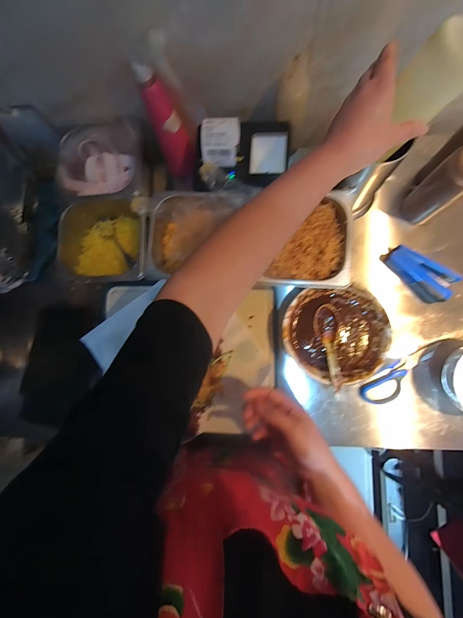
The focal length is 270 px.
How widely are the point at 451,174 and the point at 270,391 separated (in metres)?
0.42

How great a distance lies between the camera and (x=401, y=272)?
501 millimetres

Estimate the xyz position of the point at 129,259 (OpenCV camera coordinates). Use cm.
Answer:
(-18.6, -9.0, 48.5)

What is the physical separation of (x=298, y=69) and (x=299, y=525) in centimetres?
57.8

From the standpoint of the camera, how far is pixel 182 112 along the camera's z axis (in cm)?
48.5

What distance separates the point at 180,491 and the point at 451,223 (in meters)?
0.63

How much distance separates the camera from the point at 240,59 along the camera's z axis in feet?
1.39

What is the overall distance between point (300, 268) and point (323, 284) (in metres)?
0.05

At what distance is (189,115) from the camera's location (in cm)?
49.3

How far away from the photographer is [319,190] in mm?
291

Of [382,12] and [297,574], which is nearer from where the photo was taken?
[297,574]

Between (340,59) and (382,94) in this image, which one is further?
(340,59)

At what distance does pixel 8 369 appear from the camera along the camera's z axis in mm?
610

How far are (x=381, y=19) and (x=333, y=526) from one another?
24.77 inches

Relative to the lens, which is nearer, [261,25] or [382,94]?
[382,94]

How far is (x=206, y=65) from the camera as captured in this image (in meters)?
0.43

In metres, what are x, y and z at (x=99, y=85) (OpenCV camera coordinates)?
(-0.218, -0.370, 0.441)

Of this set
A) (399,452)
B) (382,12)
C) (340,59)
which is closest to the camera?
(382,12)

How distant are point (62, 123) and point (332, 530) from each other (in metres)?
0.78

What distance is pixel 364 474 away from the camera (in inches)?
47.62

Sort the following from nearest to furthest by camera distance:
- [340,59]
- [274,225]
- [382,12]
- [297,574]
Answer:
[297,574] → [274,225] → [382,12] → [340,59]

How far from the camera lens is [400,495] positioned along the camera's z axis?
3.284 ft

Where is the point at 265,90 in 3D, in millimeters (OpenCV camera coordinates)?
(59, -383, 468)
